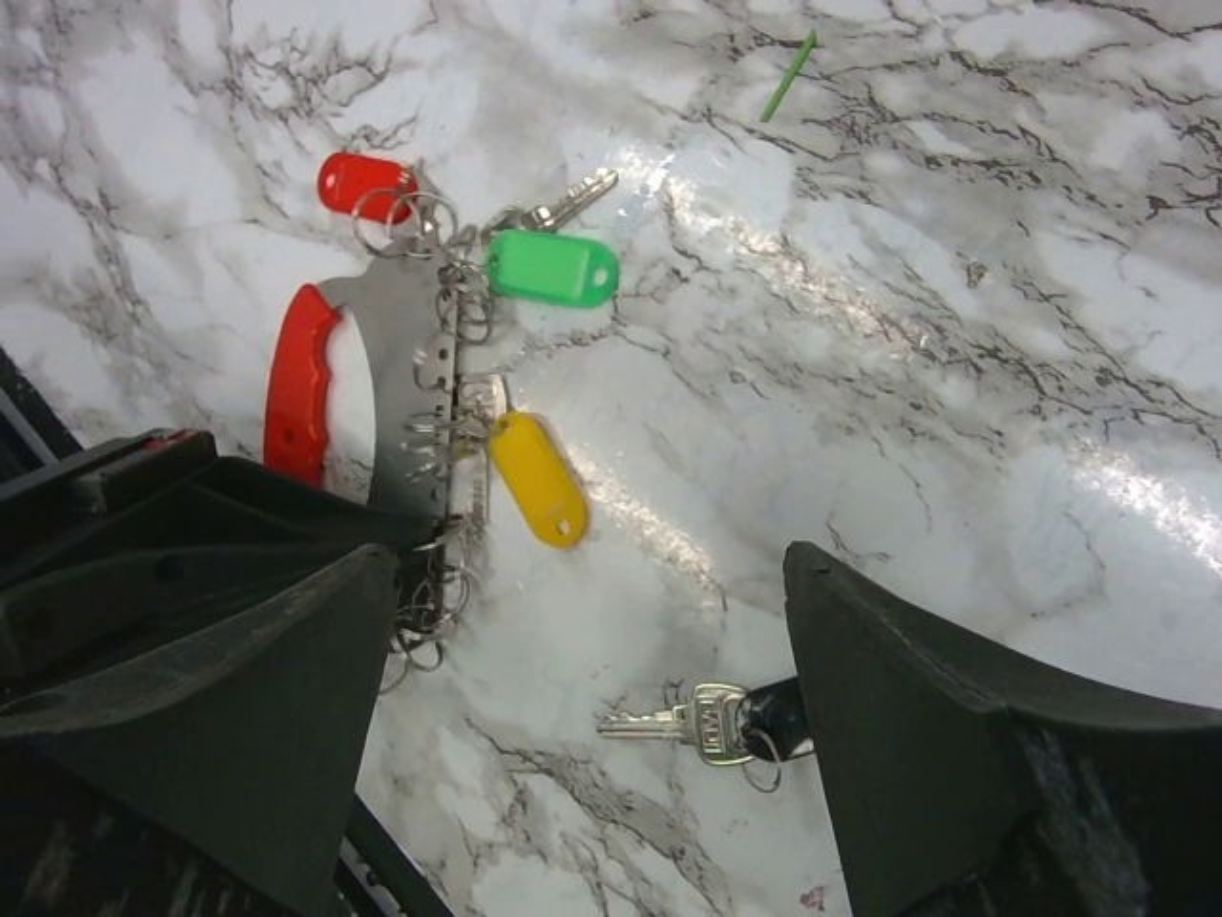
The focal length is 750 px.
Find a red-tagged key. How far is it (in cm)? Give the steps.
Pixel: (350, 176)
Edges: (360, 215), (373, 157)
Size in pixels = sqrt((373 - 360)^2 + (215 - 157)^2) = 59 px
True size: about 2.2 cm
Distance from the camera = focal length * true size / size in pixels = 750 * 2.2 / 59 = 28.0 cm
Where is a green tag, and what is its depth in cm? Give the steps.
Pixel: (531, 266)
Edges: (547, 301), (556, 234)
Size in pixels = sqrt((556 - 547)^2 + (301 - 234)^2) = 68 px
True size: about 2.1 cm
Distance from the camera = focal length * true size / size in pixels = 750 * 2.1 / 68 = 23.2 cm
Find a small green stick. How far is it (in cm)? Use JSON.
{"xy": [812, 39], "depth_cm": 21.6}
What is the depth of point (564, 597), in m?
0.250
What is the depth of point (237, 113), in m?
0.310
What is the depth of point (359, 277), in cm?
28.5
